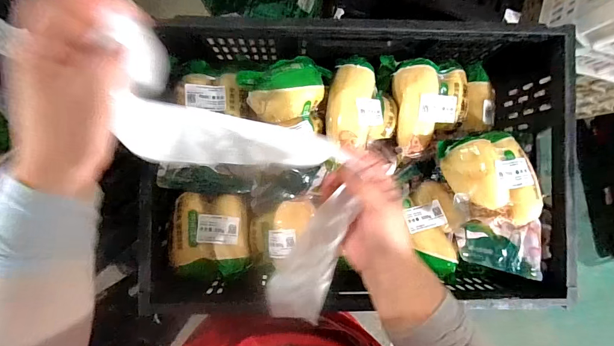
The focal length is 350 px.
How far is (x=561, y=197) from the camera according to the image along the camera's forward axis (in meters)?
0.497

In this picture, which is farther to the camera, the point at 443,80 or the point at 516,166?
the point at 443,80

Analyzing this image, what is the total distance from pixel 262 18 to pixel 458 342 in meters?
1.306

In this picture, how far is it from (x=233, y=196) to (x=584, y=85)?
0.984 meters

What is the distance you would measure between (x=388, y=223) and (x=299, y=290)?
4.76 inches

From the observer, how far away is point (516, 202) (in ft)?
1.607

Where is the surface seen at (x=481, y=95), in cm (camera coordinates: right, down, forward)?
(29.3, -13.0, 58.6)

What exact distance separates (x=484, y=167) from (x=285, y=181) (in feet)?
0.966

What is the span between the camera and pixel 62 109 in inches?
8.94

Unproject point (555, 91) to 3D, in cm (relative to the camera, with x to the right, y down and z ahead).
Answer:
(36.2, -11.8, 50.8)

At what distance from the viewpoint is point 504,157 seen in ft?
1.650

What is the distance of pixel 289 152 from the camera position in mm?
358

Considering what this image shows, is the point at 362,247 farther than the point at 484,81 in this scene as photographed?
No

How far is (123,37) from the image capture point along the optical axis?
25.5cm

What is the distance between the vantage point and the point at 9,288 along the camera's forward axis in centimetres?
23.9

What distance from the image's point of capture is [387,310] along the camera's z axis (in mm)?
343

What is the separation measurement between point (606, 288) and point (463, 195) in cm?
133.2

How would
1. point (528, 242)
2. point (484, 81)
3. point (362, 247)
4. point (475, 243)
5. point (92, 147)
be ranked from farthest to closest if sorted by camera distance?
point (484, 81), point (528, 242), point (475, 243), point (362, 247), point (92, 147)

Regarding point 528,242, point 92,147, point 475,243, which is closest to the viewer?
point 92,147

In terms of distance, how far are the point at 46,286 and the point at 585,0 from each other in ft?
2.846

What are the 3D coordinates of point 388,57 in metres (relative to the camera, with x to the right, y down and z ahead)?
(0.134, -0.189, 0.572)

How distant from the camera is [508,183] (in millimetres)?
485

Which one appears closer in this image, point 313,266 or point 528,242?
point 313,266
